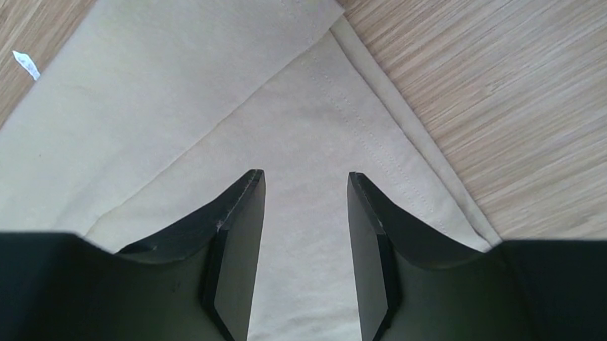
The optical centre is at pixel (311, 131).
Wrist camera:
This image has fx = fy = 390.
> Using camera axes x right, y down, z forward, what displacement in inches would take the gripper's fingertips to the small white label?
(-7.1, -2.5, 3.9)
